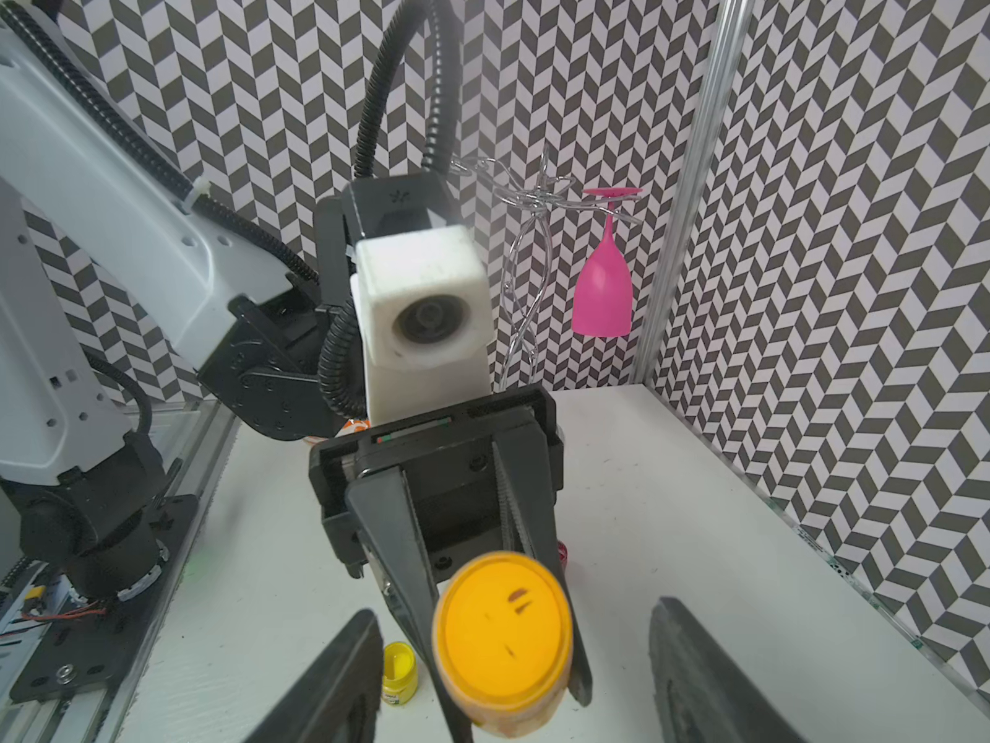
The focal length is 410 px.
Input: how far r the fingers from the yellow lid at pixel (503, 617)
Output: 0.4 cm
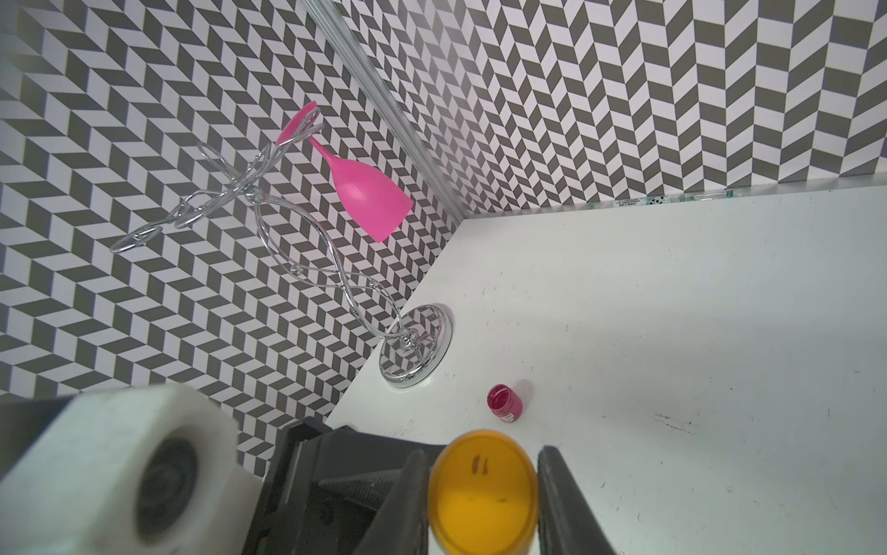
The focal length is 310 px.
Input: how far r the fingers from the magenta jar
A: 28.0 cm
B: 43.7 cm
C: 17.9 cm
Output: A
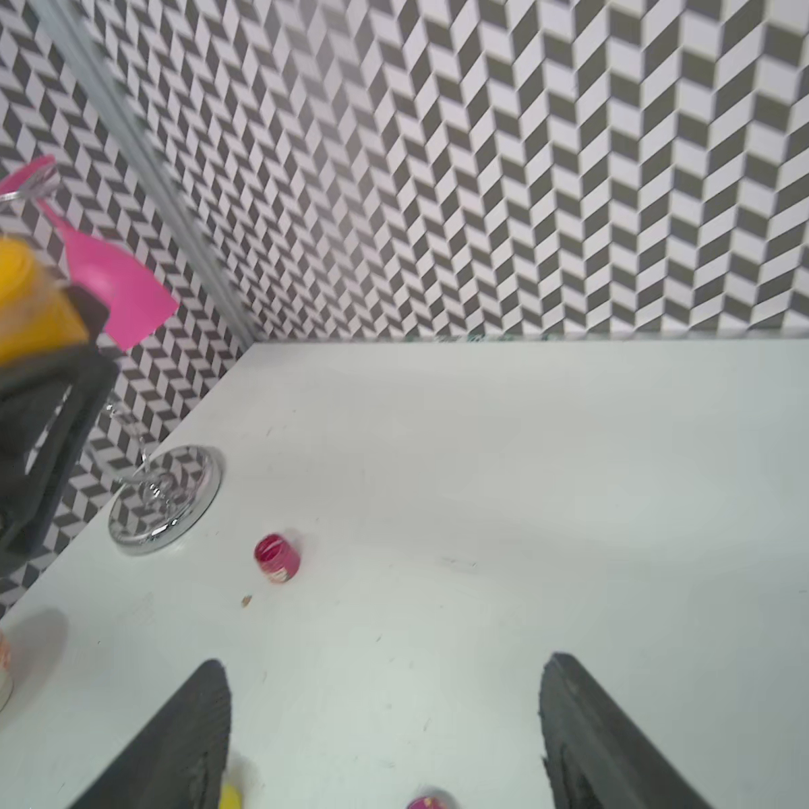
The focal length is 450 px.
Input: how far r the fingers from the magenta paint jar at pixel (275, 554)
A: 18.1 cm
B: 33.0 cm
Output: B
